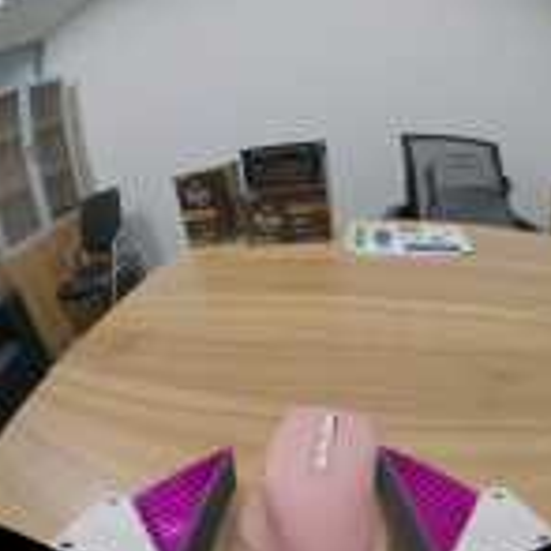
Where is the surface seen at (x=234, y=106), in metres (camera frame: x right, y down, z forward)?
(-0.238, -0.950, 1.646)

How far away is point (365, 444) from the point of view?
16.4 centimetres

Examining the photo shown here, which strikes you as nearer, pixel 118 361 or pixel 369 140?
pixel 118 361

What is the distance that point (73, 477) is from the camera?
194mm

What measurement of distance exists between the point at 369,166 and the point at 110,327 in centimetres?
153.1

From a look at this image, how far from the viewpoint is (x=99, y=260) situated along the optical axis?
209.0 cm

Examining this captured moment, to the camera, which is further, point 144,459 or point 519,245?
point 519,245

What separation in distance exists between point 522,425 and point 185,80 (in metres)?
2.069

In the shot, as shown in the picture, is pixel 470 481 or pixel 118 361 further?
pixel 118 361

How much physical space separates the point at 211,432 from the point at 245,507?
0.078 meters

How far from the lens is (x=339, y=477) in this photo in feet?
0.457

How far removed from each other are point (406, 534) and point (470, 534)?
3.0cm

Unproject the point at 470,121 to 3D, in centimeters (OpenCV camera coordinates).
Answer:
(95.6, -83.3, 131.4)

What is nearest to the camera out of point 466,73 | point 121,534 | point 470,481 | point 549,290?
point 121,534

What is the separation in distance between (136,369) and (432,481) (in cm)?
30.3

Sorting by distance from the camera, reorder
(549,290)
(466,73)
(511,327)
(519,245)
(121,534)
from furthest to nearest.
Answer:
1. (466,73)
2. (519,245)
3. (549,290)
4. (511,327)
5. (121,534)

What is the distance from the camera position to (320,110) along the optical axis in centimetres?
153.8

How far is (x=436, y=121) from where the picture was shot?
1381 millimetres

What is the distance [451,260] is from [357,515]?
0.392 m

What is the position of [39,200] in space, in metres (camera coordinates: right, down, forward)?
(-1.498, -0.543, 1.628)

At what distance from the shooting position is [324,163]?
50.8 cm

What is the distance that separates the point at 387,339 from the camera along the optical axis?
0.968 feet

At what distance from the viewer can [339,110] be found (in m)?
1.511
